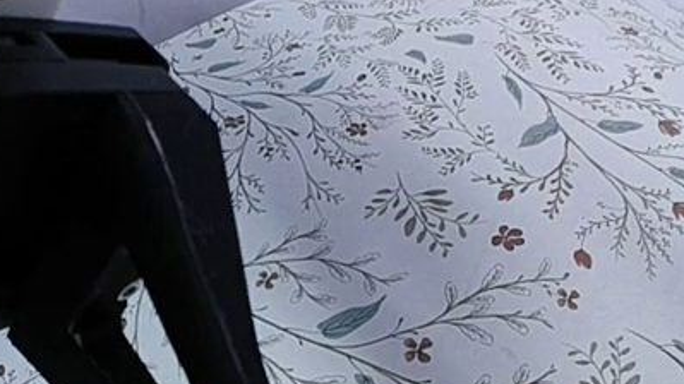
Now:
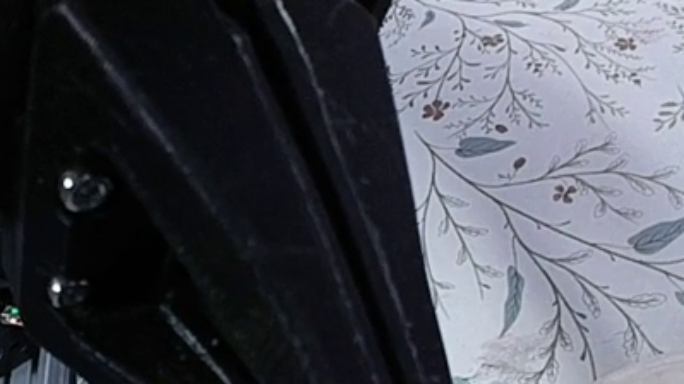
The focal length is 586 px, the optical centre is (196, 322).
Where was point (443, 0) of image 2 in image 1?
[200, 76]
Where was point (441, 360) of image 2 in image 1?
moved
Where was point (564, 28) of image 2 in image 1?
[303, 111]
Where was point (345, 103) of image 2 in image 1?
moved
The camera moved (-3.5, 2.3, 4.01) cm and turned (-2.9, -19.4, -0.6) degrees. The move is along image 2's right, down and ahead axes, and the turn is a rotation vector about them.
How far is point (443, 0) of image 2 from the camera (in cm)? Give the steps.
Same point in image 1: (200, 76)
Lens distortion: too large to triangulate
Depth ≈ 37.3 cm
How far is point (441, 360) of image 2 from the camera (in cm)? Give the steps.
Same point in image 1: it moved, so can't triangulate
Depth ≈ 6.2 cm
